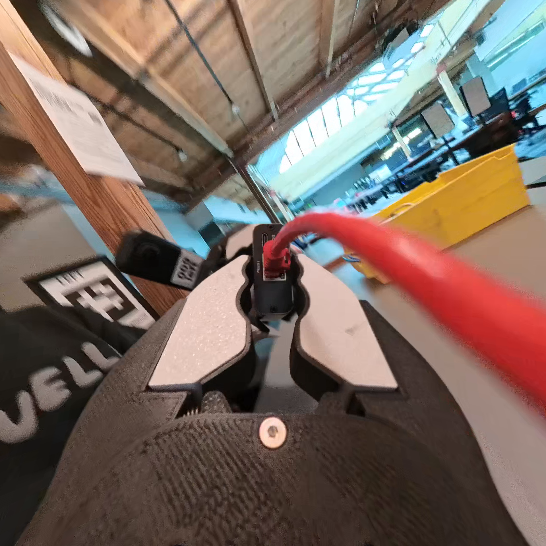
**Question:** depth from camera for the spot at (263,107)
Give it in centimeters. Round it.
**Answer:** 473 centimeters.

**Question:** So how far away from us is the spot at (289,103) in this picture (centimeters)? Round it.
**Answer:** 488 centimeters.

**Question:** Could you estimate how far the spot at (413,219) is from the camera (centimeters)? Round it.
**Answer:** 40 centimeters.

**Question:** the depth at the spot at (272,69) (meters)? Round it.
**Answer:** 3.92 meters.

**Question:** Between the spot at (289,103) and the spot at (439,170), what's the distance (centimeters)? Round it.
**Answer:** 327 centimeters.

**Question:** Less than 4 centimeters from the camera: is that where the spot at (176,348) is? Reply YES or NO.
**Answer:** NO.

